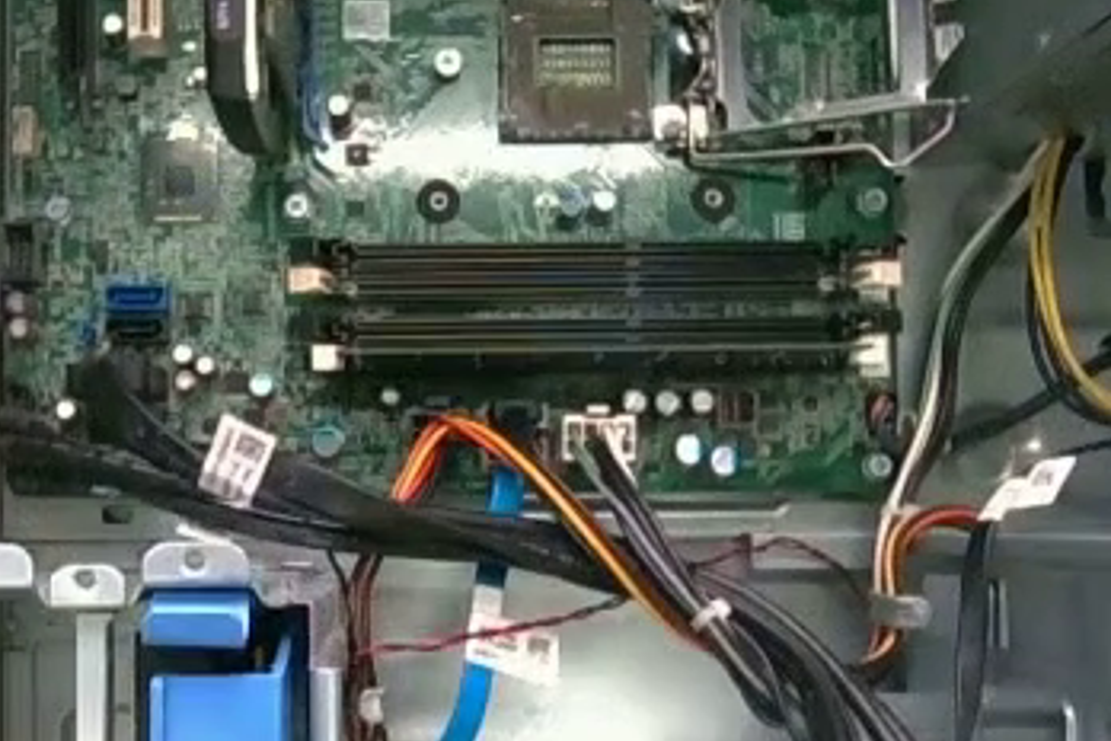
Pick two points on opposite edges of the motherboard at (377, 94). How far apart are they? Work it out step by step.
Real size ≈ 24.0 cm
Edges: (11, 88), (914, 105)
Size in pixels = √((914 - 11)² + (105 - 88)²) = 903 px
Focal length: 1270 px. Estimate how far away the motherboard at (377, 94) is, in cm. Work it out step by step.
Depth = focal length × real size / size in pixels = 1270 × 24.0 / 903 = 33.8 cm
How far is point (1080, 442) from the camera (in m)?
0.346
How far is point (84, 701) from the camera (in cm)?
20.9
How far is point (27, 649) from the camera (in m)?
0.362
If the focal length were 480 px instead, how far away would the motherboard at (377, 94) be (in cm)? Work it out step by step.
Depth = focal length × real size / size in pixels = 480 × 24.0 / 903 = 12.8 cm
